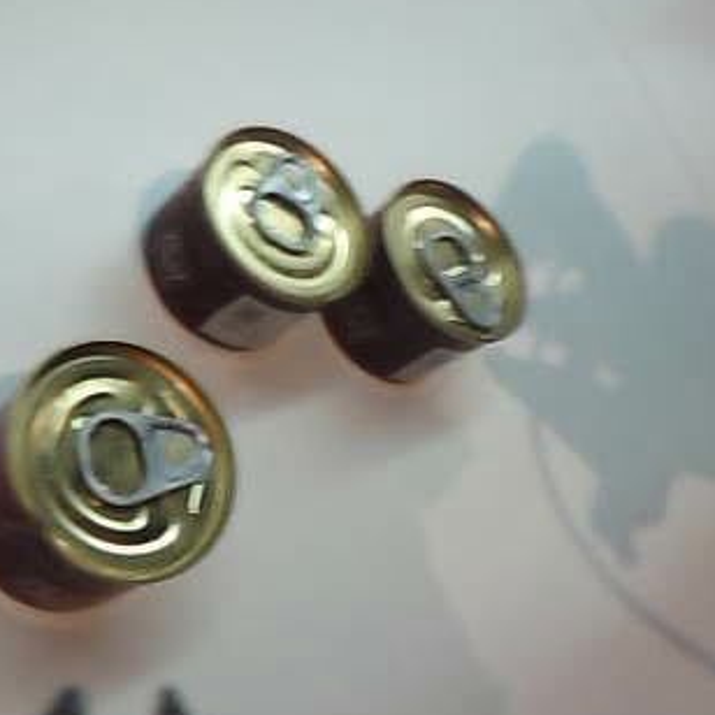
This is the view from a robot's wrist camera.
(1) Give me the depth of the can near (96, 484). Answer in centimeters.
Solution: About 22cm from the camera.
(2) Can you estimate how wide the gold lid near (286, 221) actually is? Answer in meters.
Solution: Probably around 0.05m.
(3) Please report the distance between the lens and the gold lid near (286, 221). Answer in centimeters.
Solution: Approximately 28cm.
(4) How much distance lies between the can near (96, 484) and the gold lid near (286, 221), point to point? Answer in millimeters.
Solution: Roughly 97mm in a straight line.
